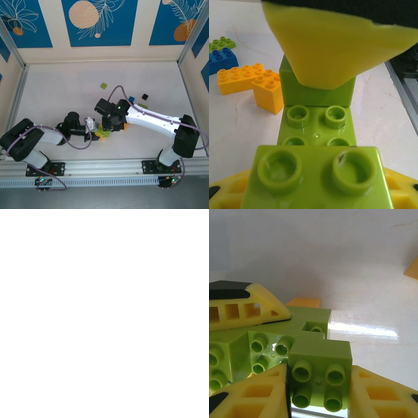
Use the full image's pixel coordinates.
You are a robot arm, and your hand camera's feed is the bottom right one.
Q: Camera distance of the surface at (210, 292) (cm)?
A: 9.8
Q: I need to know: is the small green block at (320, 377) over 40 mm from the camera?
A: yes
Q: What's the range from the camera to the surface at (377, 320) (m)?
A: 0.197
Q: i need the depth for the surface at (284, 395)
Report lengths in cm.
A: 6.8
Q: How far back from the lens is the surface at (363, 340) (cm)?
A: 20.9
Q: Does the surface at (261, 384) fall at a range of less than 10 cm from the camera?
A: yes
